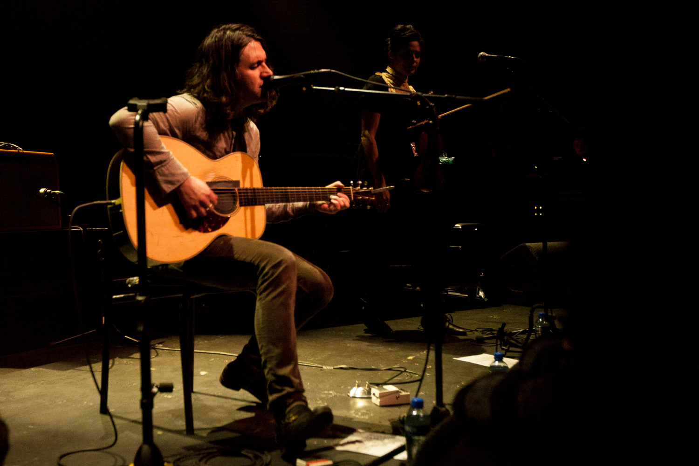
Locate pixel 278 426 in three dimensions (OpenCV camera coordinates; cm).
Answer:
(-25, 69, 192)

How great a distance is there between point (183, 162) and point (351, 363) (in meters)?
1.64

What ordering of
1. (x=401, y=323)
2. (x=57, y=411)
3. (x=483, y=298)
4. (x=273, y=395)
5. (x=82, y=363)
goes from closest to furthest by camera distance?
(x=273, y=395) < (x=57, y=411) < (x=82, y=363) < (x=401, y=323) < (x=483, y=298)

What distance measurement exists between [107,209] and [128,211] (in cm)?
16

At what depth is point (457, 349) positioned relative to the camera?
360cm

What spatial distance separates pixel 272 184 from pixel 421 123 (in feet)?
8.71

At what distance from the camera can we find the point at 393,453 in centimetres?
191

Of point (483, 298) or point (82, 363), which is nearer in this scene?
point (82, 363)

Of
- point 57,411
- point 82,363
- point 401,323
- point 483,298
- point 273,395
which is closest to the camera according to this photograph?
point 273,395

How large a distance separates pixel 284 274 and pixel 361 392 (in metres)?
0.85

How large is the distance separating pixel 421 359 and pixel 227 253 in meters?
1.67

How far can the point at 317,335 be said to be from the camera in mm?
4133

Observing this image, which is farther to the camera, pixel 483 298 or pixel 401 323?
pixel 483 298

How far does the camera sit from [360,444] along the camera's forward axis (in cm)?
199

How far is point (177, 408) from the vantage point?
2436 millimetres

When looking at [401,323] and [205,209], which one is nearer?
[205,209]

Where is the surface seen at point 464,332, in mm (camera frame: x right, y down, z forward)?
(890, 774, 4156)

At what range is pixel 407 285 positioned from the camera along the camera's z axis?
19.1 ft

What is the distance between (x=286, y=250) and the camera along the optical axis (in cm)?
215

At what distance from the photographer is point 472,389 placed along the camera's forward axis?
3.54 feet

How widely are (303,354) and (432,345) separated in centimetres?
97

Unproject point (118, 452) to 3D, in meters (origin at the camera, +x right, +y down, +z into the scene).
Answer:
(-0.84, 0.79, 1.94)

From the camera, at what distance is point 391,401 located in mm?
2449
